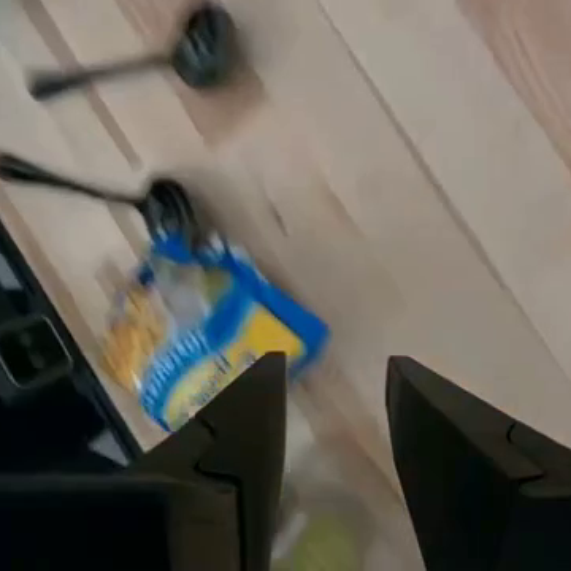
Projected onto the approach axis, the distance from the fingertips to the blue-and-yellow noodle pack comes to 133 mm.
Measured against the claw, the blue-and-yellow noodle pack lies left.
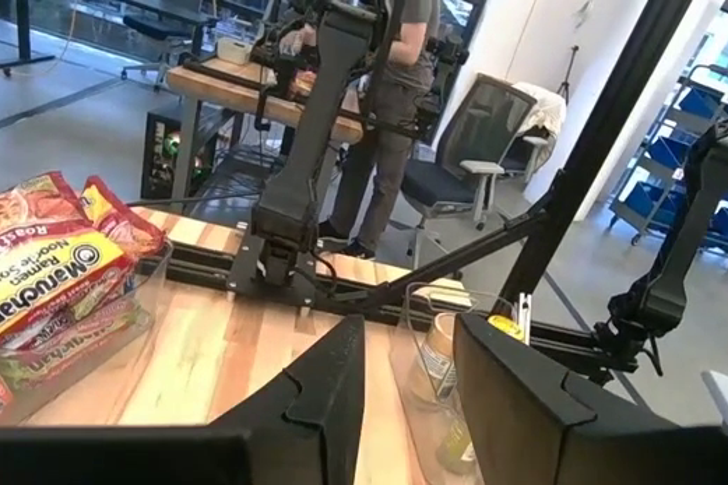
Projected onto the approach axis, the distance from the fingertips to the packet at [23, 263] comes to 251 mm.
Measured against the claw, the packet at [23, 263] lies left.
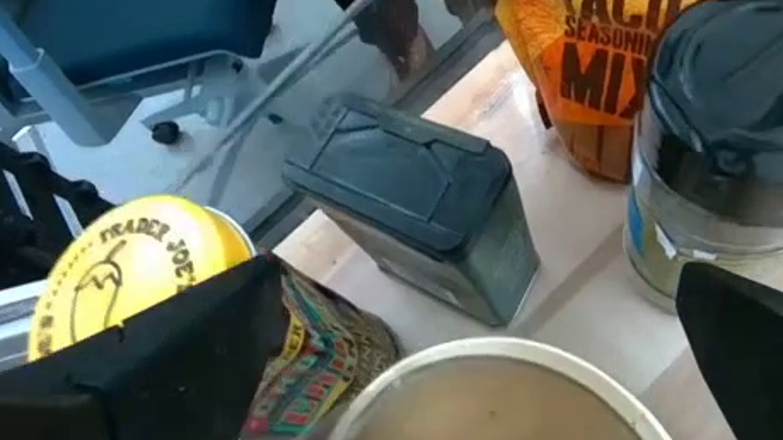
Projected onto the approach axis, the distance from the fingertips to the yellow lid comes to 5 mm.
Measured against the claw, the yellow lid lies left.
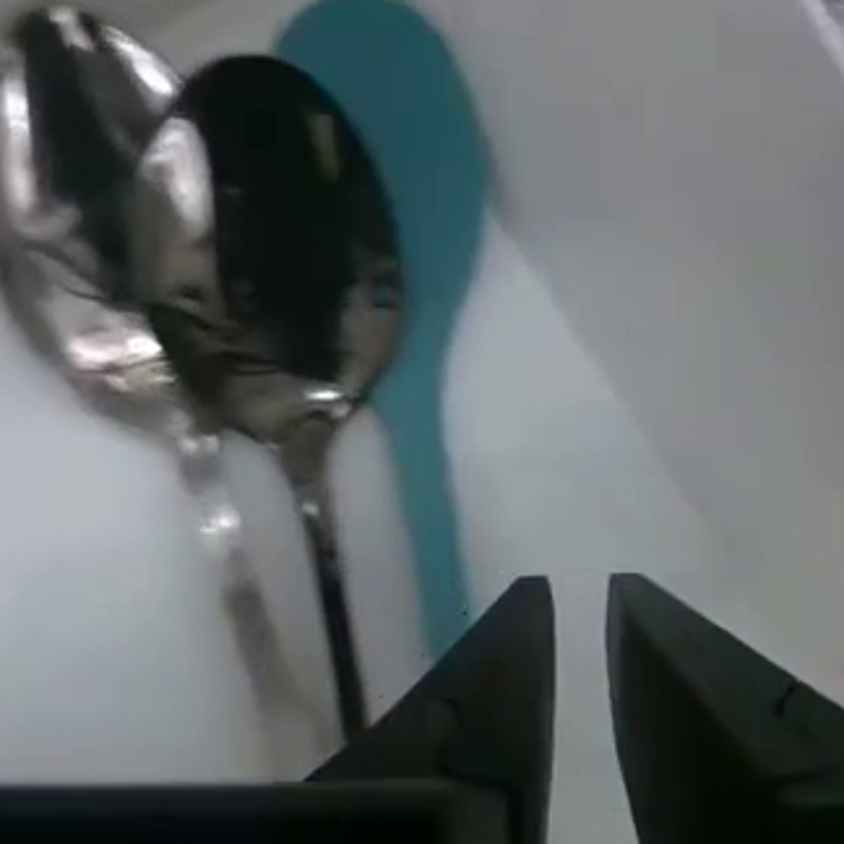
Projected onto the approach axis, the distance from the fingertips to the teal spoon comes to 55 mm.
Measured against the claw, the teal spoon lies left.
